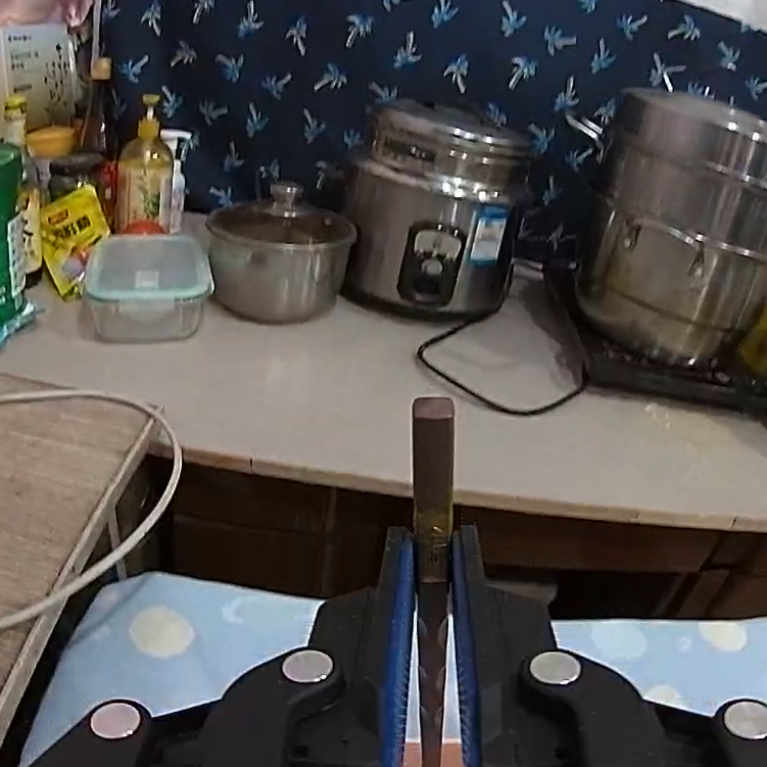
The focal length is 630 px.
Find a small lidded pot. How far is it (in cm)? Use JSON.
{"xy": [276, 260], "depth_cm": 69.8}
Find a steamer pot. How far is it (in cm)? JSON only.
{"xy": [696, 230], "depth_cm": 66.6}
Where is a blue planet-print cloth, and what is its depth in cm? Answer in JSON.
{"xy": [735, 658], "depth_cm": 45.2}
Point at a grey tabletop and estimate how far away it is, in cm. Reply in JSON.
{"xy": [327, 382], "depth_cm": 65.7}
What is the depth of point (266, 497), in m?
0.688
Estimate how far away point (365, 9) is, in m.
0.855
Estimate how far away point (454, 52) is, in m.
0.891
